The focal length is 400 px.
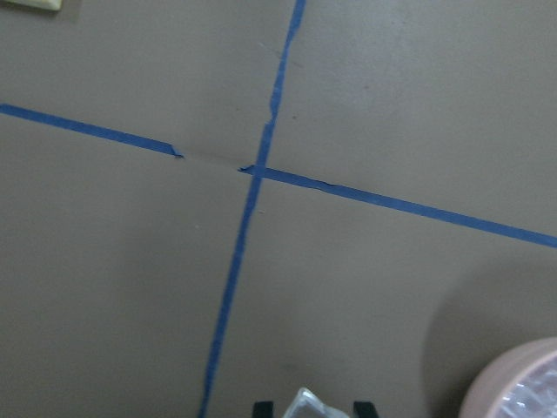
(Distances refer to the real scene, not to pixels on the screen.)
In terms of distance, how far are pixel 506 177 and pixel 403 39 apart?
16.2 centimetres

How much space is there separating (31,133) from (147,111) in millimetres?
114

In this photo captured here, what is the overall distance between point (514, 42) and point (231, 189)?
0.302m

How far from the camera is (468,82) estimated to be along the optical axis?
0.379m

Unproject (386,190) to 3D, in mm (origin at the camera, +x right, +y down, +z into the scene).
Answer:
(101, -16, 378)

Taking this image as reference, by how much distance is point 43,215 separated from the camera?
0.383 metres

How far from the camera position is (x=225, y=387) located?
0.375 m

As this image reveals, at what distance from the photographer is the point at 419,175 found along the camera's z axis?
37.8cm

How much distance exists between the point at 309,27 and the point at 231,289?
0.259 m

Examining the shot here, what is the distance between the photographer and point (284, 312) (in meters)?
0.377

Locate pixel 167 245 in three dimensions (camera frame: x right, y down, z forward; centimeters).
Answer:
(-10.6, 3.5, 38.0)

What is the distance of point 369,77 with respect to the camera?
14.99 inches

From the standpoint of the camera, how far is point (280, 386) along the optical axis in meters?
0.375

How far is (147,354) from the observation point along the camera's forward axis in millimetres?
378

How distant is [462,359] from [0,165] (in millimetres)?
473

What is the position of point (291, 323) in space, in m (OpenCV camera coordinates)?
(0.011, 0.108, 0.377)

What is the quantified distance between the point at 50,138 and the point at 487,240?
0.425 metres

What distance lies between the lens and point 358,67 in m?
0.381
